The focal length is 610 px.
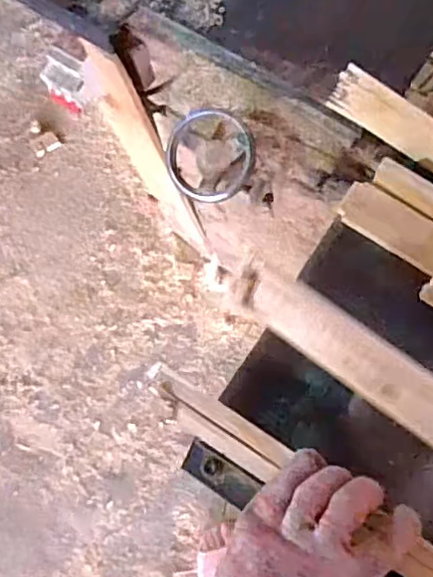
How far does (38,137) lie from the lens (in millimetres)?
1427

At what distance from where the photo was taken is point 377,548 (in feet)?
1.334

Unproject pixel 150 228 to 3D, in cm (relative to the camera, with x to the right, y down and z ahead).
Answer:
(-14.6, -13.5, 135.5)

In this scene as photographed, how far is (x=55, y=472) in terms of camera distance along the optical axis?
125.2cm

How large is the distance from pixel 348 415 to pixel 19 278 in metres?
1.035

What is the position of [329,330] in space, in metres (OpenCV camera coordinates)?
(0.084, 0.031, 0.444)

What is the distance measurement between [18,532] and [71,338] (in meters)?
0.389

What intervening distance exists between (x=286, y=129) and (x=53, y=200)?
35.29 inches

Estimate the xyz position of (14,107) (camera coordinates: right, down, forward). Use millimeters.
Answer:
(-476, -427, 1433)

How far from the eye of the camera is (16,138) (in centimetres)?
142.7

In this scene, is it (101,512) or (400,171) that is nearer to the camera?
(400,171)

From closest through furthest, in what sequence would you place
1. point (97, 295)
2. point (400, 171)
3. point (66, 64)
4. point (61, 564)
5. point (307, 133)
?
1. point (400, 171)
2. point (307, 133)
3. point (66, 64)
4. point (61, 564)
5. point (97, 295)

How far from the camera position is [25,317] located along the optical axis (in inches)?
52.22

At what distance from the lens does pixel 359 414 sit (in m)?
0.499

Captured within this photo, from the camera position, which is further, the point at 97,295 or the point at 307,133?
the point at 97,295

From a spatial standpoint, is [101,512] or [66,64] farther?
[101,512]

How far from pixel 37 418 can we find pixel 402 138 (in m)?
1.005

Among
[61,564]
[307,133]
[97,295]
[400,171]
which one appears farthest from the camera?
[97,295]

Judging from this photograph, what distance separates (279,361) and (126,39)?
0.419 meters

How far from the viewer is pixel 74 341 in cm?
131.6

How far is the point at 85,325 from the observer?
1.325 m

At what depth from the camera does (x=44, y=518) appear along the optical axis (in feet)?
4.041

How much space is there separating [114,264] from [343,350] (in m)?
0.969
